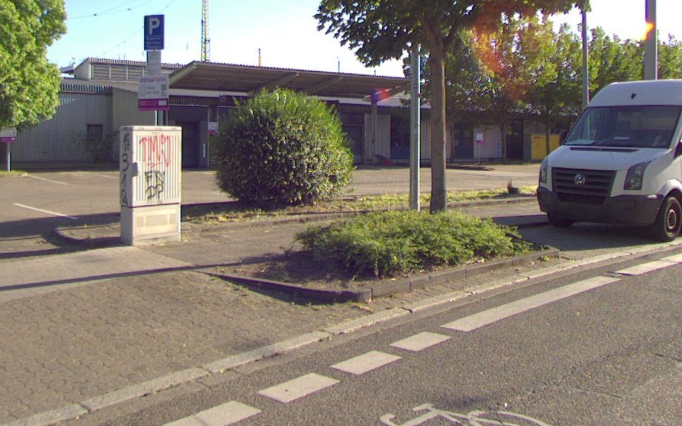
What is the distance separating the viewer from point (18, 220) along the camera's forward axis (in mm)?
10695

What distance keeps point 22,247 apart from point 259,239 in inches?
119

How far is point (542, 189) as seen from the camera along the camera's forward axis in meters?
11.7

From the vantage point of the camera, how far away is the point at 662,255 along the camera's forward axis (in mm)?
9265

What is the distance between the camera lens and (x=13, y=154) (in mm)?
34560

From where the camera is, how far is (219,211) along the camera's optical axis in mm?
10902

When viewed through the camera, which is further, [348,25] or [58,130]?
[58,130]

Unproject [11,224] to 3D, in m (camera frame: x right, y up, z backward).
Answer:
(-5.24, -0.20, -10.22)

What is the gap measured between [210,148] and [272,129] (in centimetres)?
131

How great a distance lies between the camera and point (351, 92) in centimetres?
4275

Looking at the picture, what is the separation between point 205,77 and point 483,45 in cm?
1654

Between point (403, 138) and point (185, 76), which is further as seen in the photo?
point (403, 138)

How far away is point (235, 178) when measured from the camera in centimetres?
1168

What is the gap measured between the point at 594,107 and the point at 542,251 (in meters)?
4.72

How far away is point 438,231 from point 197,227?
3.51 meters

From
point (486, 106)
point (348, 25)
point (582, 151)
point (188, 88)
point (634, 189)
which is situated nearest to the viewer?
point (348, 25)

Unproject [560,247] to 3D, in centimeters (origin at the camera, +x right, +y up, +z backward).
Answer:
(284, -42, -923)

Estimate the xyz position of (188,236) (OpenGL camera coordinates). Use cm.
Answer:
(-207, -31, -894)

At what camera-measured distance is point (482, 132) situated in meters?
43.4

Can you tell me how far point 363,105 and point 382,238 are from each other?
35.8 m

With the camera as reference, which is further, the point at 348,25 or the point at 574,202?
the point at 574,202

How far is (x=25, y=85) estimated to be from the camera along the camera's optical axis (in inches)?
1039

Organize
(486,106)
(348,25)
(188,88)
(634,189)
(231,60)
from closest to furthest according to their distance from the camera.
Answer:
(348,25) → (634,189) → (231,60) → (188,88) → (486,106)
